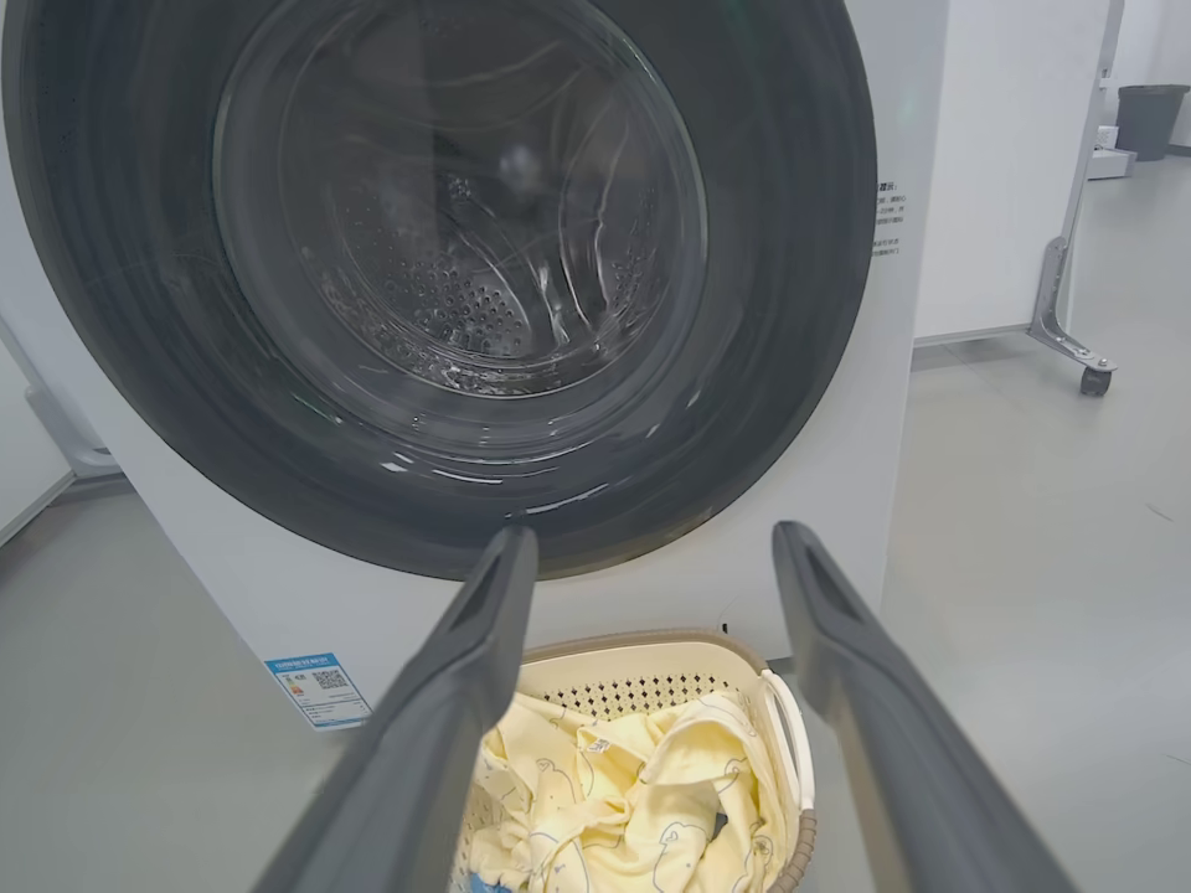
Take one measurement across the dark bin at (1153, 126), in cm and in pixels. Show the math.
Actual size ≈ 29.6 cm
Edge pixels: (1153, 86), (1153, 159)
Apparent size = 159 − 86 = 73 px
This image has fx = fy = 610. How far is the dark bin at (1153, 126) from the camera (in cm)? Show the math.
Depth = focal length × actual size ÷ apparent size = 610 × 29.6 ÷ 73 = 247.3 cm
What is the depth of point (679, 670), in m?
0.539
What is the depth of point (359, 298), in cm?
44.0
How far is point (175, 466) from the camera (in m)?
0.445
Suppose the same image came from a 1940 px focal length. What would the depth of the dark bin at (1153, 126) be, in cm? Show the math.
Depth = focal length × actual size ÷ apparent size = 1940 × 29.6 ÷ 73 = 786.6 cm
